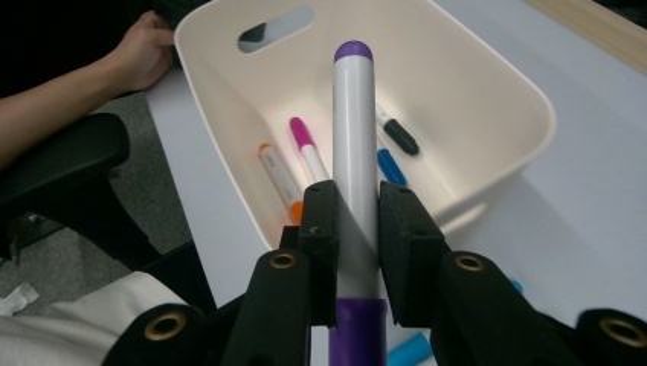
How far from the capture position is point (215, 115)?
0.263 m

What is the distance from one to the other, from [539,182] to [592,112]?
11.0cm

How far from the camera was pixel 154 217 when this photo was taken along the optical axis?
1175 millimetres

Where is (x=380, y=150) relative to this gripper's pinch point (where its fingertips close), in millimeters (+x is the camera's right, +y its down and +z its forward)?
(49, -40, 221)

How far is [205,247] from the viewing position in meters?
0.336

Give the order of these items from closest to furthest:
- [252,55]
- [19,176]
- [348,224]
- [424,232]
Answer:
[424,232], [348,224], [252,55], [19,176]

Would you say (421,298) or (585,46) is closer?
(421,298)

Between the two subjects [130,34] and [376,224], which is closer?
[376,224]

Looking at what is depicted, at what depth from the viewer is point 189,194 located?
0.370 metres

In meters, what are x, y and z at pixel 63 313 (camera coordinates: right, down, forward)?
(-0.319, 0.160, 0.404)

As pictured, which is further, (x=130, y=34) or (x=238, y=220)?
(x=130, y=34)

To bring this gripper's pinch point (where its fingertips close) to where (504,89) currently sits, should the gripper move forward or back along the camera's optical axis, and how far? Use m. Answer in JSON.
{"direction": "forward", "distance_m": 0.104}

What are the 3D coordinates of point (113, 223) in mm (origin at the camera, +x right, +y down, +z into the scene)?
(-315, 60, 496)

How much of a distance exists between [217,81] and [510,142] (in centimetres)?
26.5

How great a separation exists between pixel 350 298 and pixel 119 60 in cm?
43.6

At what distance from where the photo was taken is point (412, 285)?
0.074m

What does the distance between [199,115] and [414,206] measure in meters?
0.398

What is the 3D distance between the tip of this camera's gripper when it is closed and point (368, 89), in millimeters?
42

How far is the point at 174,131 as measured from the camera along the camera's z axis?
16.50 inches

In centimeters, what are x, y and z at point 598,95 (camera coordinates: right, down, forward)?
(29.8, -9.5, 35.6)

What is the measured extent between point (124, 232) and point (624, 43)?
72.1 cm

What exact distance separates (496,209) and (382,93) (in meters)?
0.173

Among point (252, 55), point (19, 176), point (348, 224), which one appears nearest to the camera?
point (348, 224)

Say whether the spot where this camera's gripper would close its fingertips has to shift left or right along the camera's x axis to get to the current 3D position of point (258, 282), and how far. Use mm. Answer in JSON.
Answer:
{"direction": "left", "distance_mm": 21}

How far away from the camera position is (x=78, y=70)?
395mm

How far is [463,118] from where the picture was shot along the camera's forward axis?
0.908 feet

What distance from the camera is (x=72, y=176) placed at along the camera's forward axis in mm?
370
